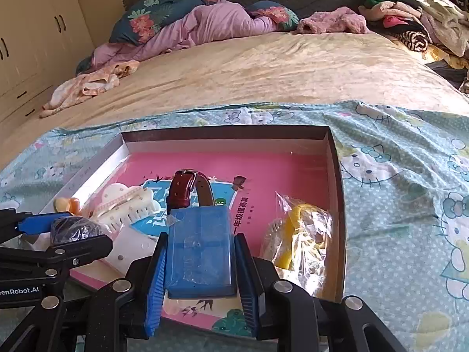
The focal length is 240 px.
- For a 2 in opening, is the small blue box at (200, 248) narrow enough? Reply YES or NO.
- YES
